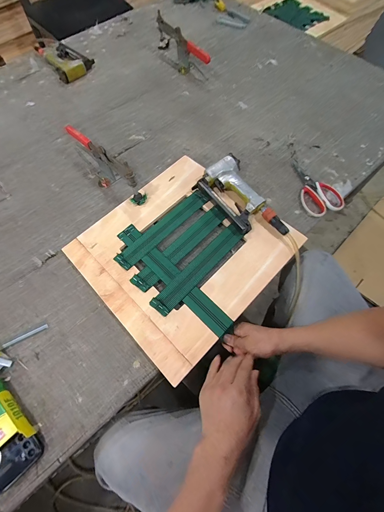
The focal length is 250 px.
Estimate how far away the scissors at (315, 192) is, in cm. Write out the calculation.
Edges: (291, 165), (344, 203)
Physical size across the view ≈ 17.5 cm
Size in the image = sqrt((344 - 291)^2 + (203 - 165)^2) = 65 px
Distance = focal length * physical size / size in the image = 250 * 17.5 / 65 = 67.3 cm
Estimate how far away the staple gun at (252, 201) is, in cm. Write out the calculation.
Edges: (207, 168), (288, 233)
Physical size across the view ≈ 25.8 cm
Size in the image = sqrt((288 - 207)^2 + (233 - 168)^2) = 104 px
Distance = focal length * physical size / size in the image = 250 * 25.8 / 104 = 62.0 cm
